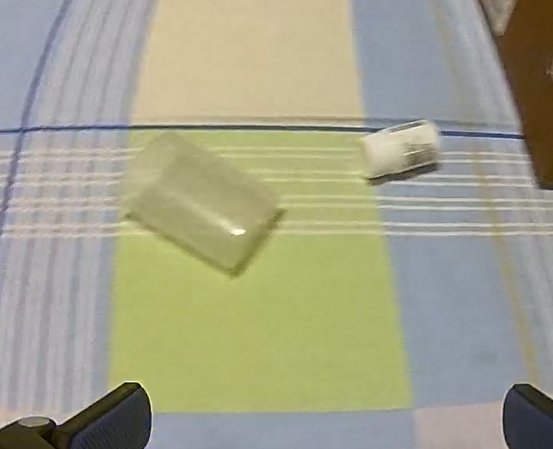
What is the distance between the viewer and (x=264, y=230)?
31.5 centimetres

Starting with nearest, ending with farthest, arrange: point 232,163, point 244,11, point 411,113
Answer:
point 232,163 < point 411,113 < point 244,11

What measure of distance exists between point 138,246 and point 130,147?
68 mm

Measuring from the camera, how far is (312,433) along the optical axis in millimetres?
259

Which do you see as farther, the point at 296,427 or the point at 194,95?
the point at 194,95

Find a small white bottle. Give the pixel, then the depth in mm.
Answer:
(401, 147), 323 mm

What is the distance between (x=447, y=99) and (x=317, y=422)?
23.2cm

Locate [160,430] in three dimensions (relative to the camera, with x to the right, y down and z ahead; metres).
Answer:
(-0.056, 0.095, 0.255)

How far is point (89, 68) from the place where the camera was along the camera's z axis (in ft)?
1.20

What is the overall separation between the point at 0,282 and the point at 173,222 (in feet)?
0.34

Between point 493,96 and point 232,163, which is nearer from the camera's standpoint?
point 232,163

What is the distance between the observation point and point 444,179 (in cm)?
34.0

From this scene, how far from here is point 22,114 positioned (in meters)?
0.35

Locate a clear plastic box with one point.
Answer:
(199,204)

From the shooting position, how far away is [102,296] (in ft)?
0.95

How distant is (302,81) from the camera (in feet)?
1.22

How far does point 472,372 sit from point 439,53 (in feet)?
0.77

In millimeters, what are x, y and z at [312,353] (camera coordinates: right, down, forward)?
(17, 63, 280)

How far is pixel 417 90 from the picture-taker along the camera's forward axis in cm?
37.5
